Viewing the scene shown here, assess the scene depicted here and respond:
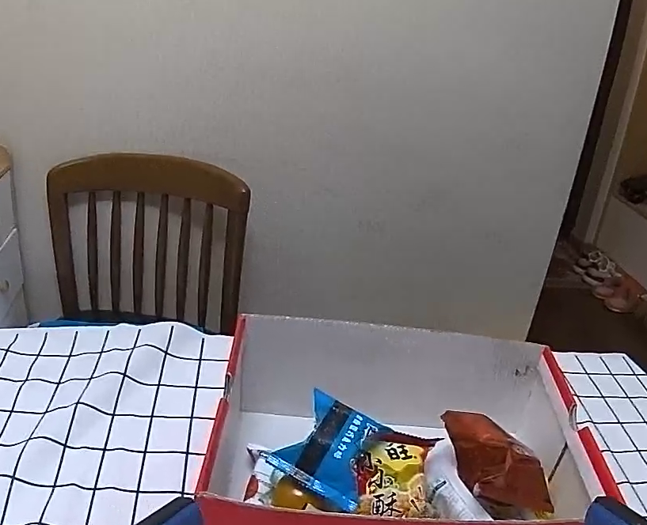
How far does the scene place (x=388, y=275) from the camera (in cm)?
140.8

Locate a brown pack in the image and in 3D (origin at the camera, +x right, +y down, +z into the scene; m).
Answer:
(501, 463), at (0.129, 0.145, 0.399)

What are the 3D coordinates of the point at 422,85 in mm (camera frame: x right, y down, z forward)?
(201, -382, 1219)

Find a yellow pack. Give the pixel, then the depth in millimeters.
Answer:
(394,483), 409 millimeters

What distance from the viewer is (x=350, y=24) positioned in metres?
1.14

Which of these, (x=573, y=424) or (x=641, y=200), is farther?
(x=641, y=200)

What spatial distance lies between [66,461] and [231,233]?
732 millimetres

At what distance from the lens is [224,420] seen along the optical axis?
1.298 feet

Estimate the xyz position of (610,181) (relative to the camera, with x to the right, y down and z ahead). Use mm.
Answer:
(1531, -488, 2947)

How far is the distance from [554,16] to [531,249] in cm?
58.7

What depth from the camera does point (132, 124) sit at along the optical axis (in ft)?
3.83

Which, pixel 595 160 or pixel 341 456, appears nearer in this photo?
pixel 341 456

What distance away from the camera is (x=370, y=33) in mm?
1158

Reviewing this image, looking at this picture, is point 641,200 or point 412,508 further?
point 641,200

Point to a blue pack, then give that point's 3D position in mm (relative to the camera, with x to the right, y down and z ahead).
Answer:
(335, 447), at (7, 125, 388)

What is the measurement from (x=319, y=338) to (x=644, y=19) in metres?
2.99

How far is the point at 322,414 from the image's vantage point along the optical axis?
0.42 m

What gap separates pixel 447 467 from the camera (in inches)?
17.63

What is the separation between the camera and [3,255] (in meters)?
1.10

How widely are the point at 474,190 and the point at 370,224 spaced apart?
10.06 inches
